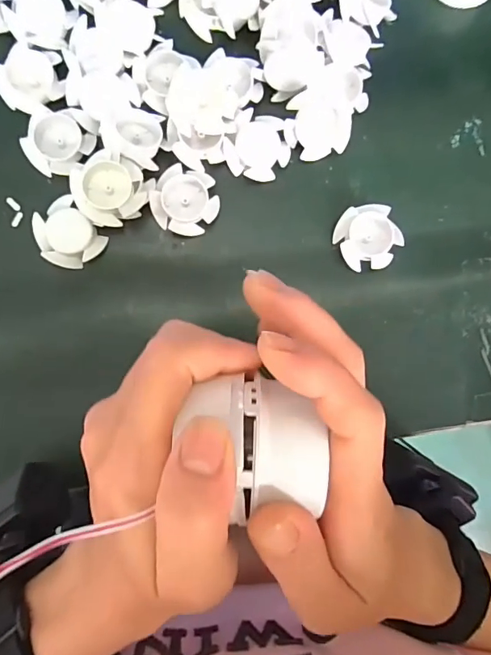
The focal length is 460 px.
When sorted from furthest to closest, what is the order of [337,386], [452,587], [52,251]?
[52,251]
[452,587]
[337,386]

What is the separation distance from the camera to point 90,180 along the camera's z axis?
27.5 centimetres

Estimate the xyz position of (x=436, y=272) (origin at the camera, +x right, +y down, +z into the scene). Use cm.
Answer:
(12.4, -3.6, 30.0)

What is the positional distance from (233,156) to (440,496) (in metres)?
0.232

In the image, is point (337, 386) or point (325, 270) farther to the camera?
point (325, 270)

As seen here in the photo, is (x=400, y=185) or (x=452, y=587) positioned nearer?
(x=452, y=587)

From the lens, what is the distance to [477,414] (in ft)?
0.991

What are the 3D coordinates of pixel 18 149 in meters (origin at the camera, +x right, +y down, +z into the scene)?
(-0.137, -0.107, 0.278)

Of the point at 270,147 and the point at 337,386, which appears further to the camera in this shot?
the point at 270,147

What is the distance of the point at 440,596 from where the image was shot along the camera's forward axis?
0.217 meters

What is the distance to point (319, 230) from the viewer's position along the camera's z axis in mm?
298

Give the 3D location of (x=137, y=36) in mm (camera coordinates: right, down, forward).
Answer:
(-65, -176, 280)

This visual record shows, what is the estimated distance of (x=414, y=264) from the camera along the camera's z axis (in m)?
0.299

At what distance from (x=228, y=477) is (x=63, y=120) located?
250 mm

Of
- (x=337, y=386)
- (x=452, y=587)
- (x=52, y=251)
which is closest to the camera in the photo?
(x=337, y=386)

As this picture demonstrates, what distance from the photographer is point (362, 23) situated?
0.287 meters

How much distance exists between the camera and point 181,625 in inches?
9.73

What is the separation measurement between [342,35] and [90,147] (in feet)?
0.549

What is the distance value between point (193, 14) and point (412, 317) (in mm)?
237

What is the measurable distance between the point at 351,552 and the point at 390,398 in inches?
6.07

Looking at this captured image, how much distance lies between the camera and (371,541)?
16.1 cm

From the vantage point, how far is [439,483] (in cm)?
25.8

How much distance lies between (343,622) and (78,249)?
0.760 feet
